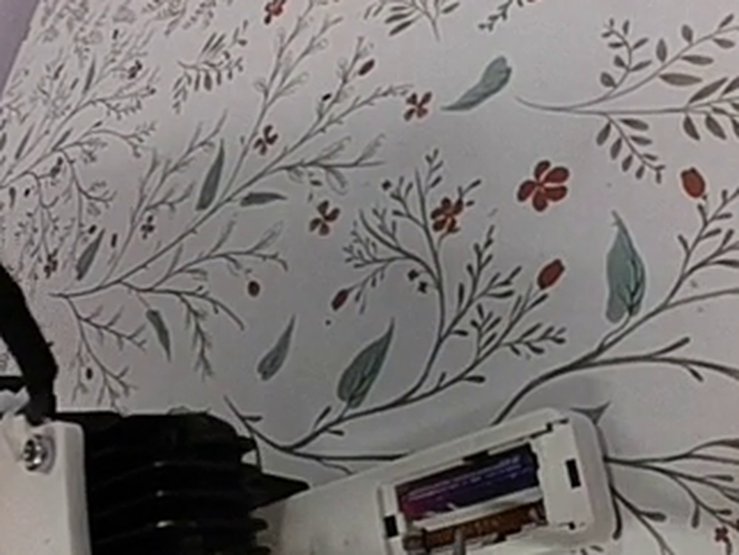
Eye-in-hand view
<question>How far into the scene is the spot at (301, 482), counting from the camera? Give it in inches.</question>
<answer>It's about 9.7 inches away.</answer>
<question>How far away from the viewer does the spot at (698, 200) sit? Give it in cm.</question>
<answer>It's roughly 19.9 centimeters from the lens.</answer>
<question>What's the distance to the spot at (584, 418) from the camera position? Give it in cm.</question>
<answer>About 19.2 centimeters from the camera.</answer>
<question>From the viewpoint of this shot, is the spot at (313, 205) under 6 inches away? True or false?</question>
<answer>false</answer>
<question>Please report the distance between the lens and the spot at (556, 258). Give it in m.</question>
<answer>Approximately 0.224 meters.</answer>
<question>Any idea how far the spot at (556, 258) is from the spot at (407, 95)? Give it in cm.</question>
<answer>About 9.7 centimeters, straight-line.</answer>
